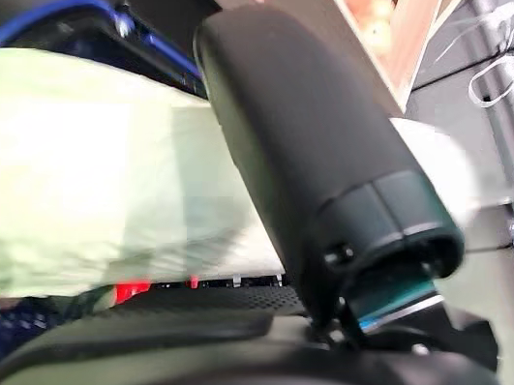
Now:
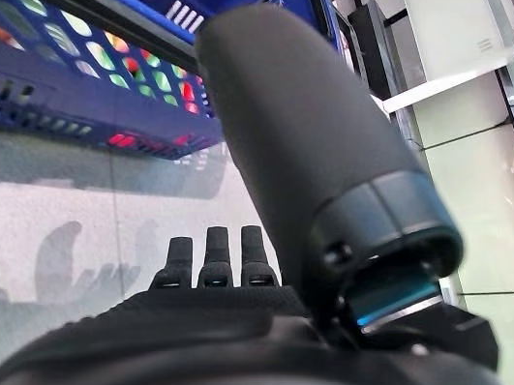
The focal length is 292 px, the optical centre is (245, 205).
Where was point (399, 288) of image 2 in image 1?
on the gripper
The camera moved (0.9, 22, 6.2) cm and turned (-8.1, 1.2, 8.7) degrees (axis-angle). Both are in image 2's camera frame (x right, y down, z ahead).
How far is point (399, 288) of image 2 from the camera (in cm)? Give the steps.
Match in image 1: it moves with the camera, so can't triangulate
Depth by eye ≈ 5.2 cm
